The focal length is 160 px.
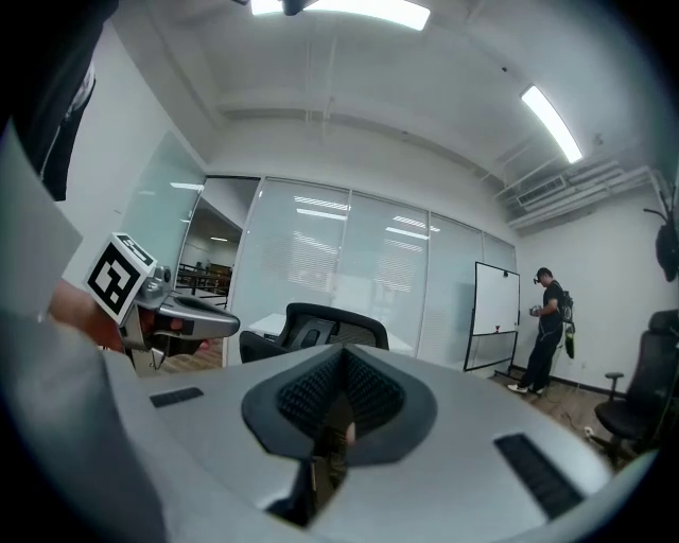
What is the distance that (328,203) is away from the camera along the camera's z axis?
179.8 cm

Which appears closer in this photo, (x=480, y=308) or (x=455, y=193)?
(x=480, y=308)

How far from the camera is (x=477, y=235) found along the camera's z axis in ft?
6.50

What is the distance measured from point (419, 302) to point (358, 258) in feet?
2.92

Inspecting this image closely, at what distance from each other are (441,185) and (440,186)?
0.119 feet

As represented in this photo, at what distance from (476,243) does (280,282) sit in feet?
8.96

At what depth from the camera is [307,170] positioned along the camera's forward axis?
181.0 centimetres

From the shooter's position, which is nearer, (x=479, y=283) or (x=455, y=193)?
(x=479, y=283)

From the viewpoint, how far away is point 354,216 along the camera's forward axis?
5.932ft

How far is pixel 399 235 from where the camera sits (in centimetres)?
183.4

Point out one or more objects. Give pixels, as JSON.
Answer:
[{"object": "chair", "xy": [317, 325]}]

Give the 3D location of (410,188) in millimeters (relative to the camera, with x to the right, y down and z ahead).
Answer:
(934, -1091, 1938)

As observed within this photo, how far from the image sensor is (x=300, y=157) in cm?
182.8

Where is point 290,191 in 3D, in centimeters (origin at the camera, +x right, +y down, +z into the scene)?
(-60.9, -92.8, 176.3)

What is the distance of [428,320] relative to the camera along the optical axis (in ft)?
5.61

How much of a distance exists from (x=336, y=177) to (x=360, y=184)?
30.2 cm

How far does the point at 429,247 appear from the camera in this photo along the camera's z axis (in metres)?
1.85
